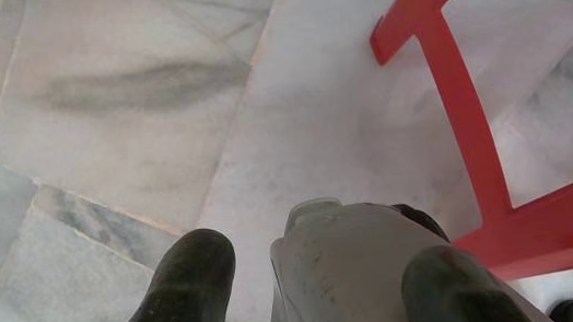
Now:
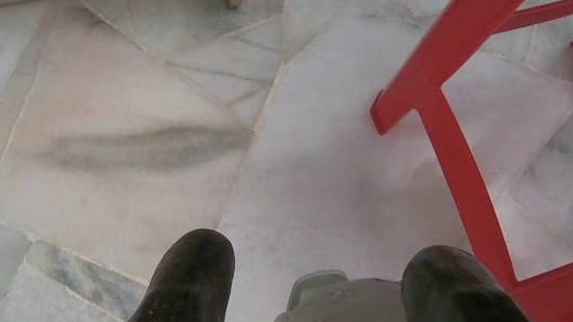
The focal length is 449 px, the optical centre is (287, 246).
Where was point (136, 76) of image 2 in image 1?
[127, 10]
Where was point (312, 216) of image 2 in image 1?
[311, 151]
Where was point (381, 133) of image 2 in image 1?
[380, 63]
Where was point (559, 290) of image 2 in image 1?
[551, 216]
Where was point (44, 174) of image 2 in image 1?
[43, 117]
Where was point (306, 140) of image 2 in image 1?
[305, 73]
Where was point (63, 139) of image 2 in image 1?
[59, 81]
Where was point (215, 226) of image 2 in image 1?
[216, 164]
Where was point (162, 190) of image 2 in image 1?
[161, 129]
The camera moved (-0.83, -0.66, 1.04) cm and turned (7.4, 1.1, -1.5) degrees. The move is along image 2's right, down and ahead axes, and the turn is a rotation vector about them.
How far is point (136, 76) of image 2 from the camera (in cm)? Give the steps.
Same point in image 1: (127, 10)
Lens distortion: small
With the camera's turn undone = (127, 10) rotated by (-7.4, -1.1, 1.5) degrees = (132, 74)
Parallax in x = 132 − 136 = -4 px, too small to triangulate
Depth ≈ 58.0 cm
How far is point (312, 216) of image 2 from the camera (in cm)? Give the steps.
Same point in image 1: (311, 151)
Lens distortion: small
With the camera's turn undone = (311, 151) rotated by (-7.4, -1.1, 1.5) degrees = (304, 211)
Parallax in x = 304 − 312 = -8 px, too small to triangulate
Depth ≈ 54.6 cm
